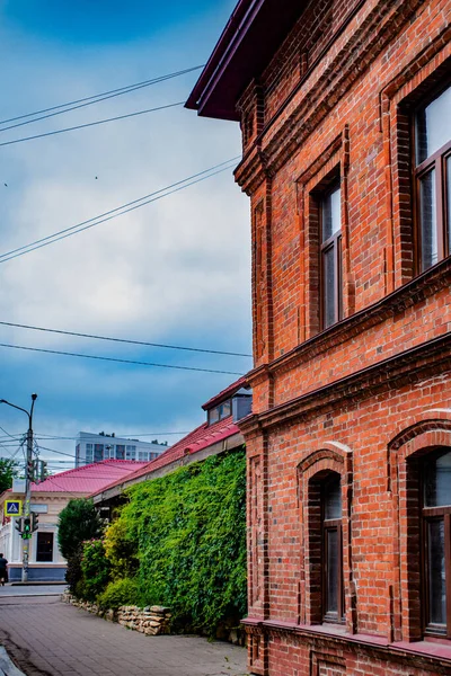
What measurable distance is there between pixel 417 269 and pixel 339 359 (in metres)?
1.75

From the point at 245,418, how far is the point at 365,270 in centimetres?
421

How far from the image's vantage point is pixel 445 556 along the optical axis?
28.2ft

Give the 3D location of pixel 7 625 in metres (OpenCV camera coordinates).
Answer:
(-4.74, 6.26, 20.89)

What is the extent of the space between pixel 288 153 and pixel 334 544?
5.18m

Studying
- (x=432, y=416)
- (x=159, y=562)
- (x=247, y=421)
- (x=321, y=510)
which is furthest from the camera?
(x=159, y=562)

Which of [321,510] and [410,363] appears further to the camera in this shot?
[321,510]

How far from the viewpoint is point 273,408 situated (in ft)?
41.2

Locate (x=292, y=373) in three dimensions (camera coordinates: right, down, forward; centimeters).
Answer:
(86, 45, 1230)

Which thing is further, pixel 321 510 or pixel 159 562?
pixel 159 562

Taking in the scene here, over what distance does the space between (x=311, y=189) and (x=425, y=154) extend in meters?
2.74

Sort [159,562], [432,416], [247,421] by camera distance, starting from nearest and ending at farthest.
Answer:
[432,416] < [247,421] < [159,562]

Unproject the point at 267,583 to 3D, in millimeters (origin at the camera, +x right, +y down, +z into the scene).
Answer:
(559, 3243, 12711)

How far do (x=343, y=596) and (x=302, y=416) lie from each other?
2.22 m

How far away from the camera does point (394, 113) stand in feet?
32.0

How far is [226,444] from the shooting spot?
16.3 metres

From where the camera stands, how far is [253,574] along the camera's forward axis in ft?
44.0

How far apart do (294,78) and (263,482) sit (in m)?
5.43

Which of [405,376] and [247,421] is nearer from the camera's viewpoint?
[405,376]

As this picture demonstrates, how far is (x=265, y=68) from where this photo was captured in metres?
13.7

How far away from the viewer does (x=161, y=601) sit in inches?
751

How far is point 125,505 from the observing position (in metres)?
24.1

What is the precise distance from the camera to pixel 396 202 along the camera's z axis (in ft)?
31.3
